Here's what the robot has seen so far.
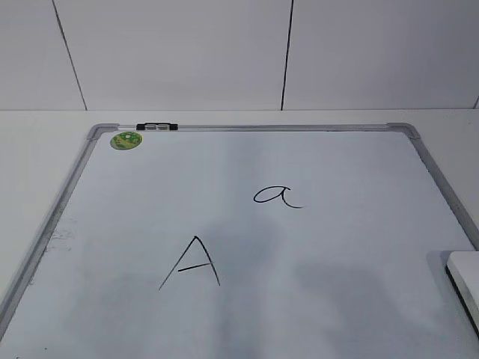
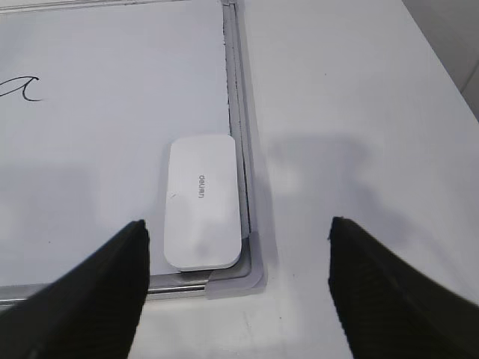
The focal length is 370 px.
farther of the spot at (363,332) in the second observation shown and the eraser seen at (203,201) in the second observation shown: The eraser seen at (203,201) in the second observation shown.
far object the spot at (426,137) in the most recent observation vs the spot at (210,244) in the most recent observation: The spot at (426,137) in the most recent observation.
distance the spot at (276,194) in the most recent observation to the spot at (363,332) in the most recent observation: 25.9cm.
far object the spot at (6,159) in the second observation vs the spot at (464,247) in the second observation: The spot at (6,159) in the second observation.
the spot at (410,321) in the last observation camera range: 7.0cm.
